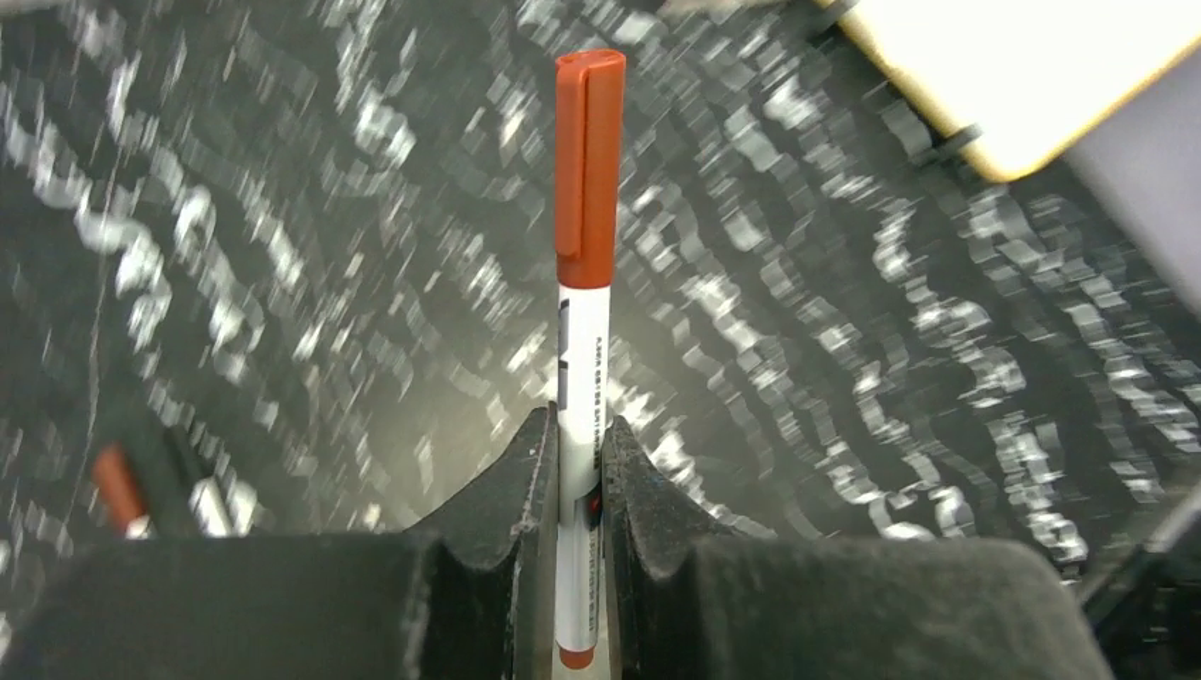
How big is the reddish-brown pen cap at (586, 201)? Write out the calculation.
Actual size ≈ 4.1 cm
Endpoints: (584, 288), (591, 50)
Size in the image = √((591 - 584)² + (288 - 50)²) = 238 px
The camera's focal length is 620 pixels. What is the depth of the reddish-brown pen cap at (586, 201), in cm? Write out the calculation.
Distance = focal length × actual size / size in the image = 620 × 4.1 / 238 = 10.7 cm
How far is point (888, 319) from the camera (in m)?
0.460
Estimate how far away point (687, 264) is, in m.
0.435
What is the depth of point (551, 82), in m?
0.452
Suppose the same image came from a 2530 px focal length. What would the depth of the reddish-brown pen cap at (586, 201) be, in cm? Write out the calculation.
Distance = focal length × actual size / size in the image = 2530 × 4.1 / 238 = 43.6 cm
